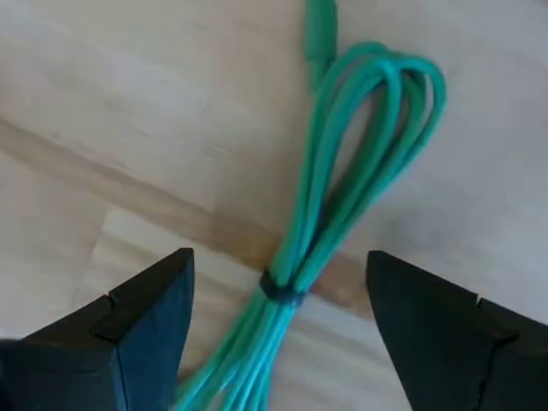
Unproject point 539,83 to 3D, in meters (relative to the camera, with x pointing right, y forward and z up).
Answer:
(0.076, 0.110, 0.035)

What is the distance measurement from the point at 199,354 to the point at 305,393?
0.04 meters

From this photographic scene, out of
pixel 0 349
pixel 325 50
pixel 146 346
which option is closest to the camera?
pixel 0 349

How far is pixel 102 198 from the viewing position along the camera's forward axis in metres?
0.12

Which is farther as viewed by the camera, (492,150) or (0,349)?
(492,150)

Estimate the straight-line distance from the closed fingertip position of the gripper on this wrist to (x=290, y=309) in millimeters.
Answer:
13

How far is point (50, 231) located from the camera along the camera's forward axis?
0.386 feet

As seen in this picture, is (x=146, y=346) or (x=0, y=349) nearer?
(x=0, y=349)

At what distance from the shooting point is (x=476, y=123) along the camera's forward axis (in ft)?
0.37

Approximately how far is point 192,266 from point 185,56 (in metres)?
0.06

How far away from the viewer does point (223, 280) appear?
4.67 inches

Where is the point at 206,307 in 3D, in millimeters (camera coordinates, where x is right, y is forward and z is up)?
(-22, 120, -34)

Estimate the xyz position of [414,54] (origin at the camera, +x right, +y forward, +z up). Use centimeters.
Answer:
(4.1, 10.9, 4.4)

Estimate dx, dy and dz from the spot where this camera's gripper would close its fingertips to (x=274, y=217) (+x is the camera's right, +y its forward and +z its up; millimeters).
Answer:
(-4, 6, 16)

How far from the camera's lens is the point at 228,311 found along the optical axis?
12.0cm

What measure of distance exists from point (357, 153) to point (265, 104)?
31 mm

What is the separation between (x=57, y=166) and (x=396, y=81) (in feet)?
0.35

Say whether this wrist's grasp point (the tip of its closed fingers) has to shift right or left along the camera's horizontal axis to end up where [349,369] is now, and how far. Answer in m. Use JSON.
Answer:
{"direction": "right", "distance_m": 0.021}

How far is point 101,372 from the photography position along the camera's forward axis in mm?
50

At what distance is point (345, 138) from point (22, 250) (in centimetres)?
11.2

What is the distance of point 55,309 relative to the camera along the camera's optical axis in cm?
12.1

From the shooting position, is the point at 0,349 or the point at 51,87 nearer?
the point at 0,349

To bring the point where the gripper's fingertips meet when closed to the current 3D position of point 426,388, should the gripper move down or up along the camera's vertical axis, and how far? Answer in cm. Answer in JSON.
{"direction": "down", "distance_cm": 1.9}

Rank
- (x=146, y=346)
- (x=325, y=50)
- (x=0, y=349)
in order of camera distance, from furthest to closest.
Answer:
1. (x=325, y=50)
2. (x=146, y=346)
3. (x=0, y=349)

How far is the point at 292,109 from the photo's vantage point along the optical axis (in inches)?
4.39

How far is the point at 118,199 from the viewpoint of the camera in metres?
0.12

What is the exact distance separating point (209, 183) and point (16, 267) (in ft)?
0.24
